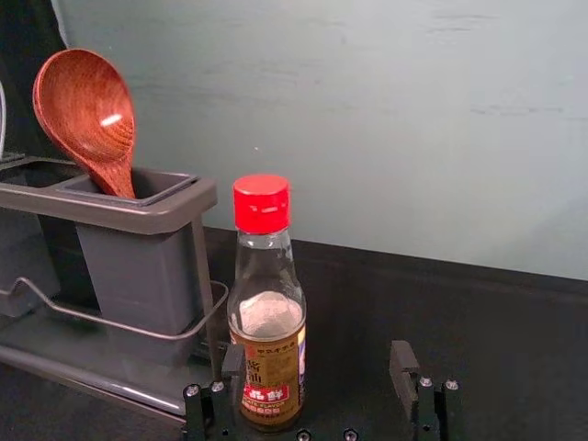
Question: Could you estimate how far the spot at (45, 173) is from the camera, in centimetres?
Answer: 25.5 centimetres.

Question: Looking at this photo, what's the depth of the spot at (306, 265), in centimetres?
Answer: 43.2 centimetres.

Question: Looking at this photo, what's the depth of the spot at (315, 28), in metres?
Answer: 0.646 metres.

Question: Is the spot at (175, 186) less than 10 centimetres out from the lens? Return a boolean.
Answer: False

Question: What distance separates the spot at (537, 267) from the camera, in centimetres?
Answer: 71.5 centimetres.

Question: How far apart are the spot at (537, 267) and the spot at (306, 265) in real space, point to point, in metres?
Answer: 0.550 metres.

